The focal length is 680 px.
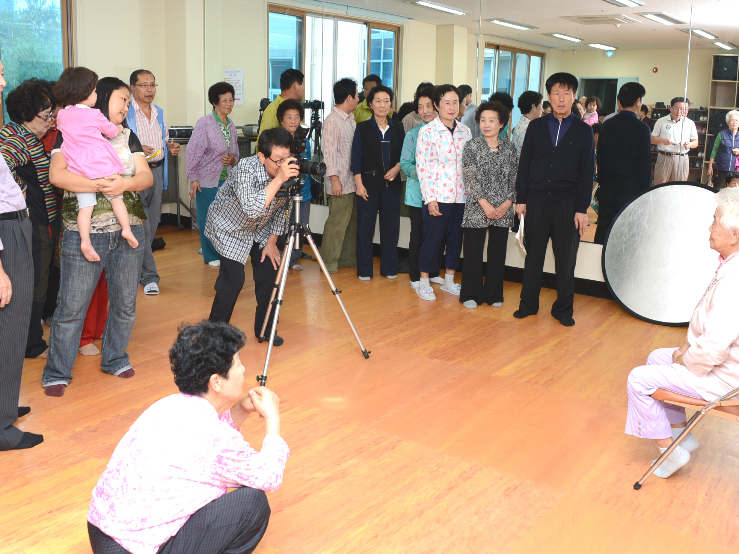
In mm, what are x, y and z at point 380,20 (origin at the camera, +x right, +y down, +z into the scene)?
(114, -2572, 6799)

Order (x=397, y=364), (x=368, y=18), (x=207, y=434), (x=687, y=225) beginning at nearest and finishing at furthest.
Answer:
(x=207, y=434), (x=397, y=364), (x=687, y=225), (x=368, y=18)

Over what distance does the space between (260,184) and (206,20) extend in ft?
14.0

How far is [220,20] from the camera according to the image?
23.3ft

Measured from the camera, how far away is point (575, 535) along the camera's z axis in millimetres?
2308

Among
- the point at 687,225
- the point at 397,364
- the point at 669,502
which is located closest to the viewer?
the point at 669,502

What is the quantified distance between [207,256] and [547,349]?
3.21m

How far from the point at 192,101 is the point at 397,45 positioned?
2286mm

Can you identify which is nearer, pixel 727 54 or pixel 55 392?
pixel 55 392

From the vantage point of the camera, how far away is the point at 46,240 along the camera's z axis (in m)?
3.73

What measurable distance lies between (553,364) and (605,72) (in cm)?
248

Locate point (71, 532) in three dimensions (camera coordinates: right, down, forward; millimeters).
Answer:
(-994, 850, 2249)

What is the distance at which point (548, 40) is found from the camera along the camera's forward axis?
559cm

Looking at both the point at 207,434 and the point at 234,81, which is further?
the point at 234,81

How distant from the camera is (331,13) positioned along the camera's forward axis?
687cm

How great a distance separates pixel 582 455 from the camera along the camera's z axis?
2.87 m

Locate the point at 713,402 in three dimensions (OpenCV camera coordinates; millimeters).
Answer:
(1231, 451, 2448)

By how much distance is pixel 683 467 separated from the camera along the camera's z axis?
9.19 ft

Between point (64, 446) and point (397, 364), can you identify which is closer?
point (64, 446)

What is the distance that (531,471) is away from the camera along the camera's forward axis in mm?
2719

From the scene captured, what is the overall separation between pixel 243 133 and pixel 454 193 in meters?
3.08

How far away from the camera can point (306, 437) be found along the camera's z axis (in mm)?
2969

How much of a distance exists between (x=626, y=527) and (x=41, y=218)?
3.19 metres
